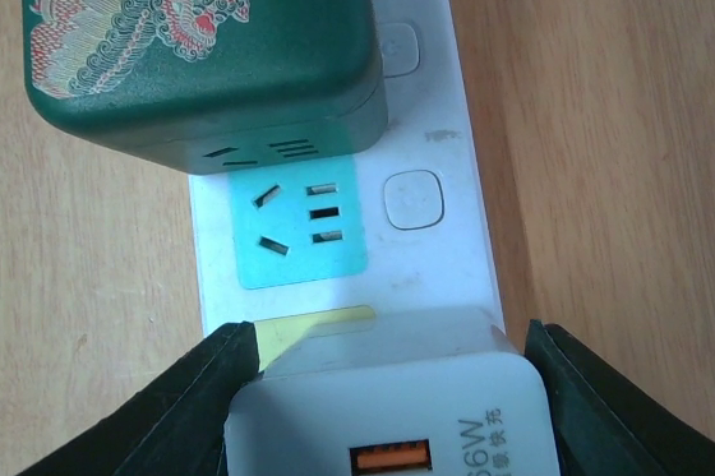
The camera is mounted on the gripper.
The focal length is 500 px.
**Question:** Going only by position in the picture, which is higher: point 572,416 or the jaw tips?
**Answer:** the jaw tips

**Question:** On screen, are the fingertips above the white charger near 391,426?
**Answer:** yes

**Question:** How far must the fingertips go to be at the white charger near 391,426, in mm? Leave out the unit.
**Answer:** 20

